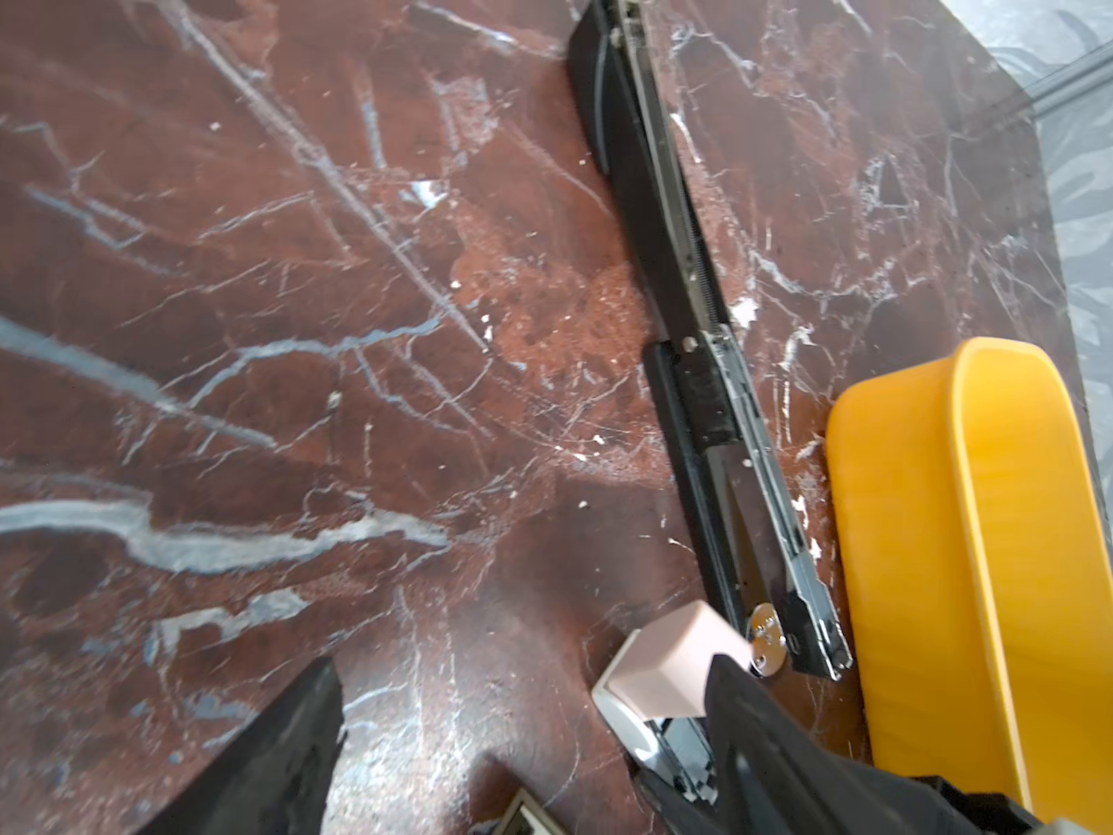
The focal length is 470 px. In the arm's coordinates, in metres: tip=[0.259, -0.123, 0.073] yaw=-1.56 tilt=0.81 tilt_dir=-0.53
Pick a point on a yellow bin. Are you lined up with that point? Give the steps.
Yellow bin: pixel (995, 665)
Where the gripper would land, going straight down: (421, 625)
Offset right in the image ≈ 0.217 m
Offset up in the image ≈ -0.024 m
Image right, in the arm's axes = (cos(yaw), sin(yaw)) = (cos(-1.56), sin(-1.56)) = (0.011, -1.000)
Image up, in the arm's axes = (-sin(yaw), cos(yaw)) = (1.000, 0.011)
Move = offset right × image right + offset up × image up = 0.217 × (0.011, -1.000) + (-0.024) × (1.000, 0.011) = (-0.022, -0.217) m
Goal = tip + move = (0.259, -0.123) + (-0.022, -0.217) = (0.237, -0.340) m
Distance to move = √((-0.022)² + (-0.217)²) = 0.218 m
Lined up (within 0.02 m)? 0.218 ≥ 0.02, so no
